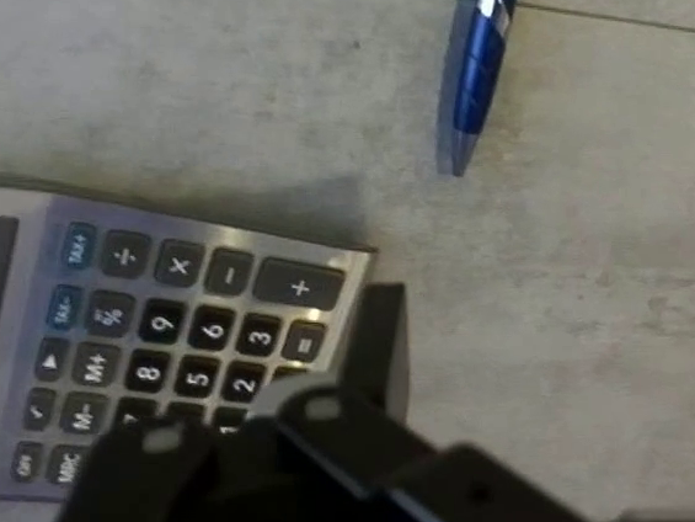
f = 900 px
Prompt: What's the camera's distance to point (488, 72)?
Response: about 248 millimetres

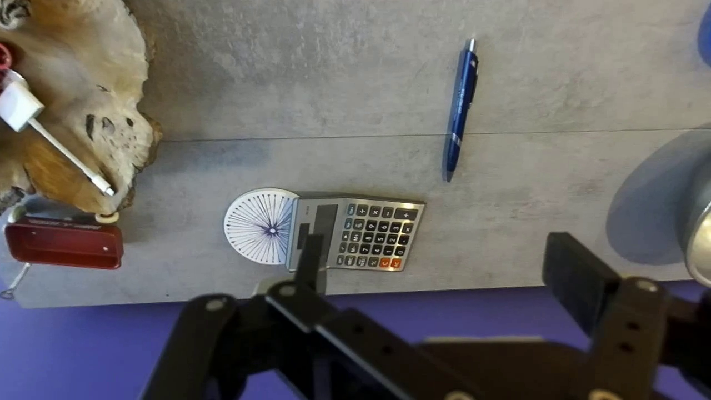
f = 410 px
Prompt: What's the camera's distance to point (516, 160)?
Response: about 426 millimetres

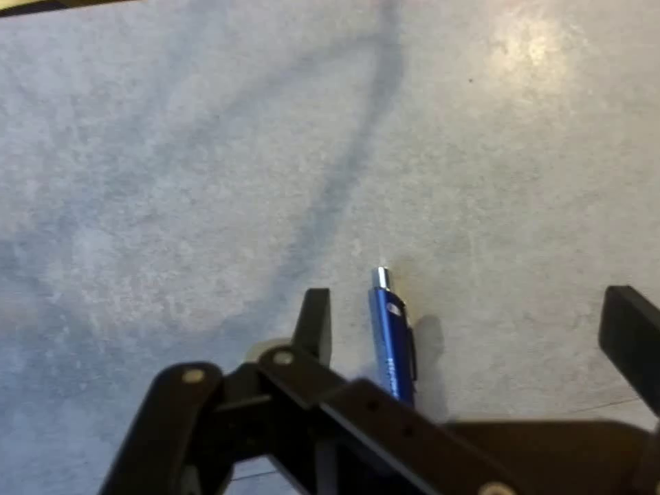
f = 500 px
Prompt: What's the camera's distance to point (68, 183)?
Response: about 231 millimetres

